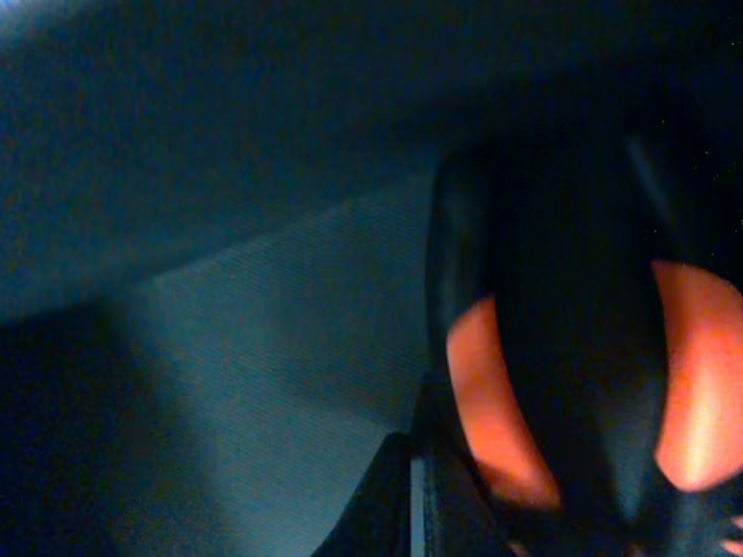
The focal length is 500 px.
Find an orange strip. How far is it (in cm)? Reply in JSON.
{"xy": [516, 472], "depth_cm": 8.2}
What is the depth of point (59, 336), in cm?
10.8
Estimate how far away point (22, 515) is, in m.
0.11
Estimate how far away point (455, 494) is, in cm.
6.9
